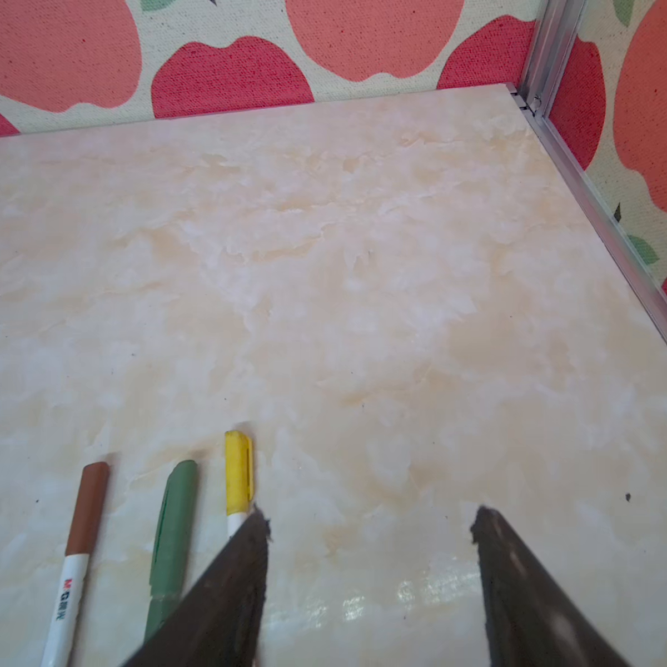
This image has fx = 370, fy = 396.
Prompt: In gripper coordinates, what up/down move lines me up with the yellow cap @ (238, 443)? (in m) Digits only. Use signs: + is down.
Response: 0.068

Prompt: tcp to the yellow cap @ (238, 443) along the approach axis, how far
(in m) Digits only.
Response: 0.098

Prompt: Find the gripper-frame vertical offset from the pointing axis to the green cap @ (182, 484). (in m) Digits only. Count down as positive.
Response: 0.078

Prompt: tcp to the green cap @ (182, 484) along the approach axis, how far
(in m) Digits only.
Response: 0.081

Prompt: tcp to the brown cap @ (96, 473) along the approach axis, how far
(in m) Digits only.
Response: 0.087

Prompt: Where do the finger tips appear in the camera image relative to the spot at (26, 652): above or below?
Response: Above

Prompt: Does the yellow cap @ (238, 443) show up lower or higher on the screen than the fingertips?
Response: Higher

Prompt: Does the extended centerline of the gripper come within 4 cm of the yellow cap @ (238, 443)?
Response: No

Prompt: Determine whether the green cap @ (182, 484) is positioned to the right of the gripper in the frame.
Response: No

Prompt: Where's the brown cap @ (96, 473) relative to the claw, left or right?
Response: left

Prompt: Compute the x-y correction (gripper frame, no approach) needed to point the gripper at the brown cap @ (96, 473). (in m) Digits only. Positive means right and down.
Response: (-0.150, 0.077)

